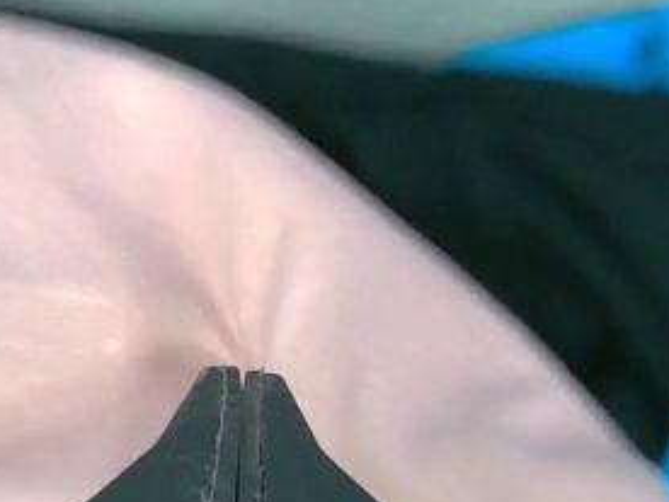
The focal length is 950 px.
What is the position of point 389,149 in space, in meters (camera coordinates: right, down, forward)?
(0.012, -0.023, 0.222)

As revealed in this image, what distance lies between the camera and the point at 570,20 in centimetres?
28.2

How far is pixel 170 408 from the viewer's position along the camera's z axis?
19.6 cm

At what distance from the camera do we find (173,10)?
266mm

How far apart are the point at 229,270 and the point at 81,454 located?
49 mm

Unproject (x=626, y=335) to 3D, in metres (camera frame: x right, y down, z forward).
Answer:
(0.068, 0.020, 0.226)

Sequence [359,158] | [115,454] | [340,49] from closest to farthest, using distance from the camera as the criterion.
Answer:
[115,454]
[359,158]
[340,49]

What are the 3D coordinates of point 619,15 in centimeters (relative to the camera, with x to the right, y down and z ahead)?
(8.1, -6.7, 27.9)

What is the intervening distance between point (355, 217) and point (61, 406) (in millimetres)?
74

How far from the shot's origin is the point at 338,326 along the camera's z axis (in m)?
0.194

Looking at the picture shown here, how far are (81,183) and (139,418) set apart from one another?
0.171 feet

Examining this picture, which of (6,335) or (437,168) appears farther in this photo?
(437,168)

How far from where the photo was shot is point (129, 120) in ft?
0.678

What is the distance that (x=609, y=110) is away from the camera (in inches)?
9.31

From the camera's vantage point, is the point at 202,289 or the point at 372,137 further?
the point at 372,137

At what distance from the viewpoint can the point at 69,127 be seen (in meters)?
0.205

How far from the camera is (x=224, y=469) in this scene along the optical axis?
0.101 metres

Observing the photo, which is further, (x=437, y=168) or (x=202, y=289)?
(x=437, y=168)

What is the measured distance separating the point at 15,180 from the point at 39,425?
53 millimetres

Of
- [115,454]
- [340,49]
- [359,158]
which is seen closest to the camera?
[115,454]

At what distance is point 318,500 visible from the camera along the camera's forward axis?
0.303 ft

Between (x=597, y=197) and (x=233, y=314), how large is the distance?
3.52 inches

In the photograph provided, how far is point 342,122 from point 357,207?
29 mm
